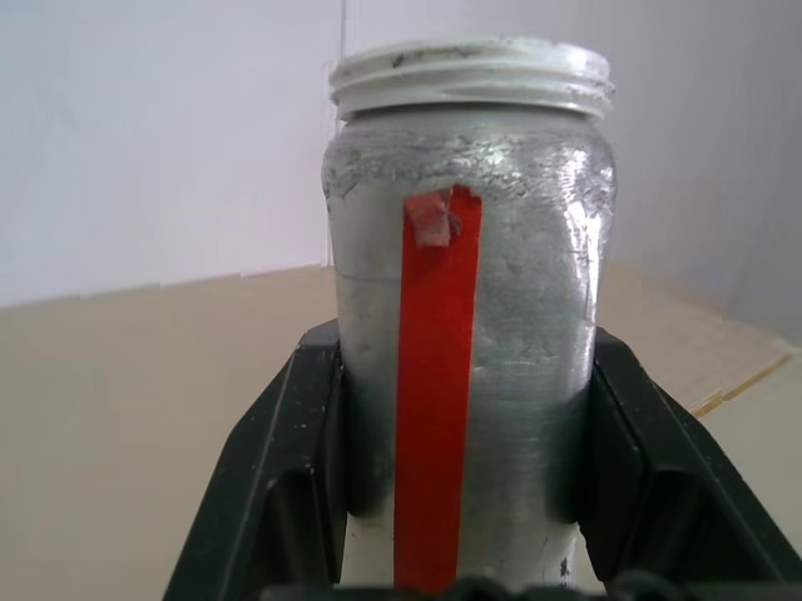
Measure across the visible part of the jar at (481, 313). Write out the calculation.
True size ≈ 3.6 cm
Opposite edges: (338, 320), (596, 309)
Size in the image = √((596 − 338)² + (320 − 309)²) = 258 px
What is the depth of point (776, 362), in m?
0.509
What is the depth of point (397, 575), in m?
0.070
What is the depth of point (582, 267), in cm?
6.4
